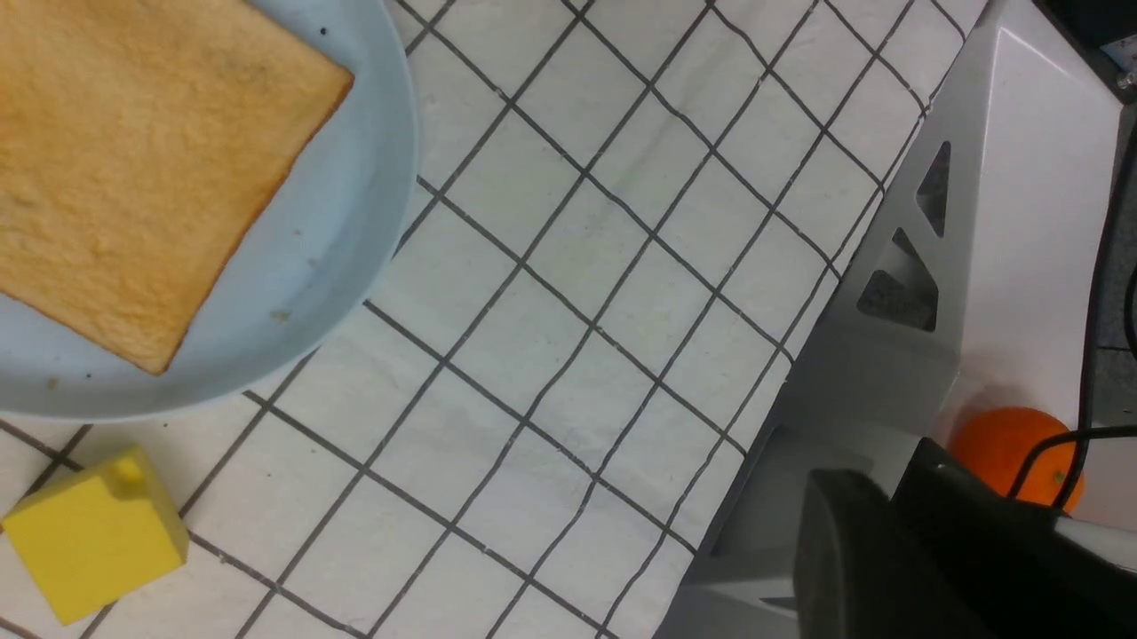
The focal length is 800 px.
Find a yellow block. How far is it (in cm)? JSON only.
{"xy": [96, 531], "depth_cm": 24.5}
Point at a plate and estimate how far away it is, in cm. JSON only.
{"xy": [317, 247], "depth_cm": 28.9}
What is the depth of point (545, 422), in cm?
32.4
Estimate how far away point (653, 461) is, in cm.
34.2
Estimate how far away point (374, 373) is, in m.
0.30
